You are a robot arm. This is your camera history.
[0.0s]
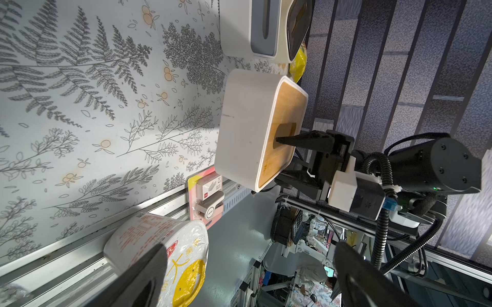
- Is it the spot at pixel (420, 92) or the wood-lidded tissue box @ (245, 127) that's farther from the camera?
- The spot at pixel (420, 92).
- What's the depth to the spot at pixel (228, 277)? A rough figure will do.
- 55 centimeters.
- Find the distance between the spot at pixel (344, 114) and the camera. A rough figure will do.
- 70 centimeters.
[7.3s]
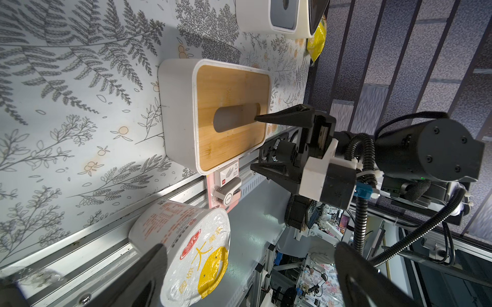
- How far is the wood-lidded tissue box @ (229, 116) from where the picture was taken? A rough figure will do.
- 23 centimeters.
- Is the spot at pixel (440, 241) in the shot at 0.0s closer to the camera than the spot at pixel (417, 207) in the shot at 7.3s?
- Nope.
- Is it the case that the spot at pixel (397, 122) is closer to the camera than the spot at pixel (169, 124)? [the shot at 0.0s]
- Nope.
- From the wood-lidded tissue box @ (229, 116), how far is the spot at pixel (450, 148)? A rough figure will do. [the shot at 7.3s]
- 23 centimeters.
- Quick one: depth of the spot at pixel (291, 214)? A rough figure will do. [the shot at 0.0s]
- 88 centimeters.
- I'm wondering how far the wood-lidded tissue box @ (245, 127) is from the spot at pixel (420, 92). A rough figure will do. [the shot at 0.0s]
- 72 centimeters.
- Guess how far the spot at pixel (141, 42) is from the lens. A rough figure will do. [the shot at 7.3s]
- 17 centimeters.
